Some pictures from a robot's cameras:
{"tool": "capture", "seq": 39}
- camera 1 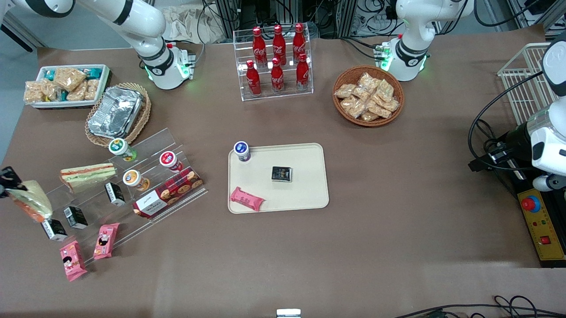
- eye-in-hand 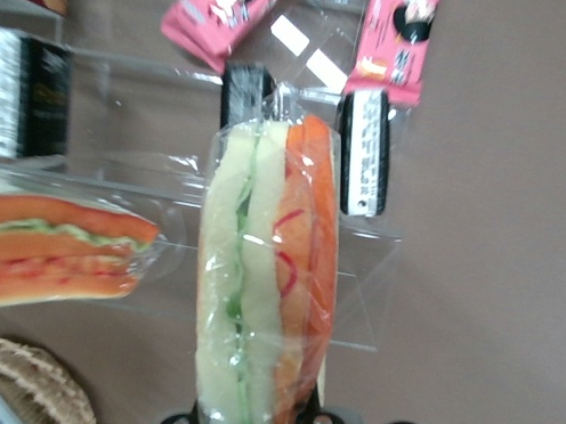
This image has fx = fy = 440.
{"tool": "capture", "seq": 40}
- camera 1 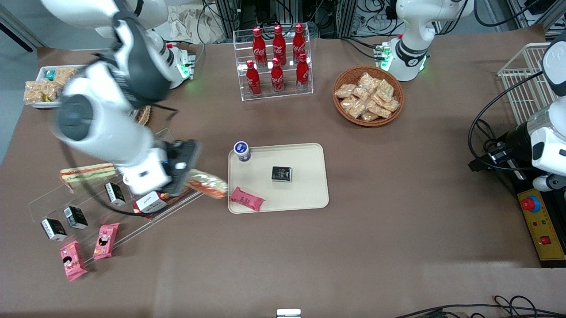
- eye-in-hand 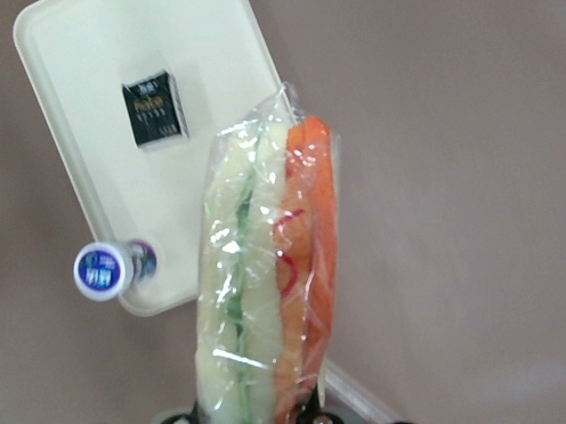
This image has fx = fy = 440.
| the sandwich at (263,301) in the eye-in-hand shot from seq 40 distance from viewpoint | 12.2 cm. |
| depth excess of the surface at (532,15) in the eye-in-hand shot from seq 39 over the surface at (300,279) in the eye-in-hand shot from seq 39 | 25.1 cm. |
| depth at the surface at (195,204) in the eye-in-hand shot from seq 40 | 50.6 cm. |
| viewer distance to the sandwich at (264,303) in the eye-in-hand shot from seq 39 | 12.3 cm. |
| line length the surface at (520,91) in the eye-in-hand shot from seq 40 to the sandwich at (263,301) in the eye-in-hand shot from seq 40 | 45.8 cm. |
